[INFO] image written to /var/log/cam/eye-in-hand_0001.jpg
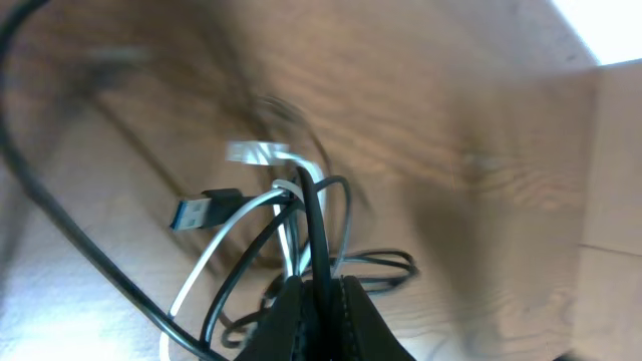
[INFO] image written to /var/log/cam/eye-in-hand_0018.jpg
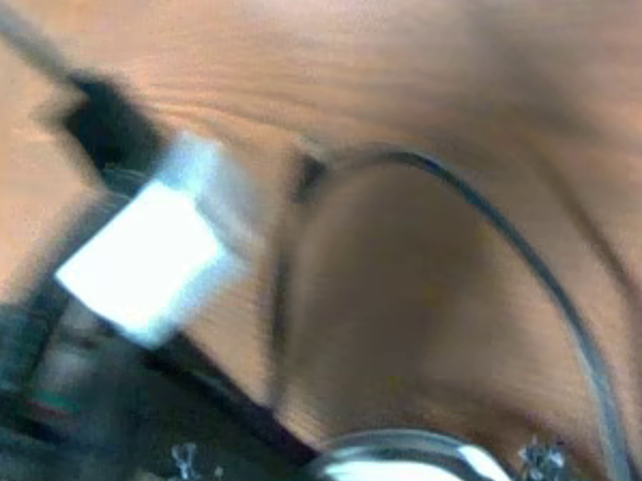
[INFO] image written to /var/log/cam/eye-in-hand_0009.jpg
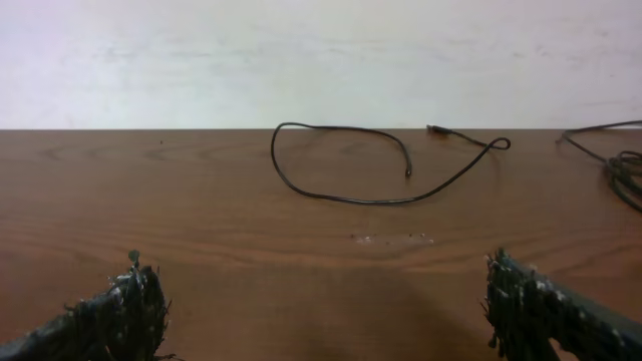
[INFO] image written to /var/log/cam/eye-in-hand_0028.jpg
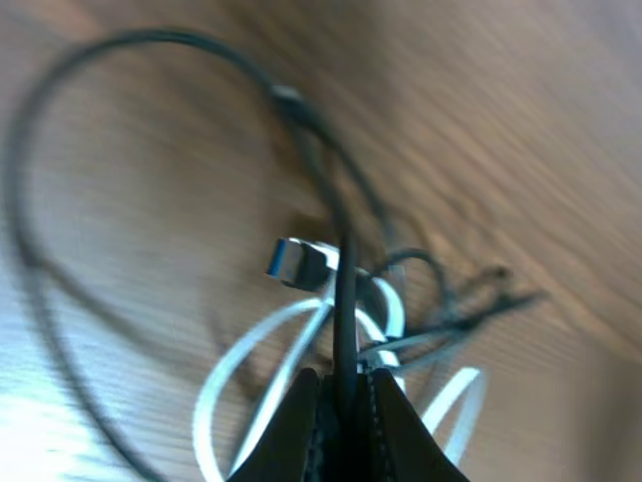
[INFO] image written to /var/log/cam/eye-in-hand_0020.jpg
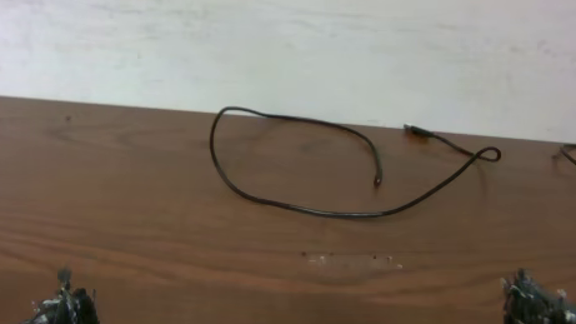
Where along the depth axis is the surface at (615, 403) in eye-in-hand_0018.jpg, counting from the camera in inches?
It's 7.3 inches away.
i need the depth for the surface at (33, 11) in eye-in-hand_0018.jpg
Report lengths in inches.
Around 34.4 inches.
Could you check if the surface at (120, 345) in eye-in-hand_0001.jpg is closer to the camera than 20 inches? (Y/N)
Y
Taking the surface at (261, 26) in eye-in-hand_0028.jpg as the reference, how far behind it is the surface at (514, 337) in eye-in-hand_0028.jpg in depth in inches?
Close to 3.9 inches.
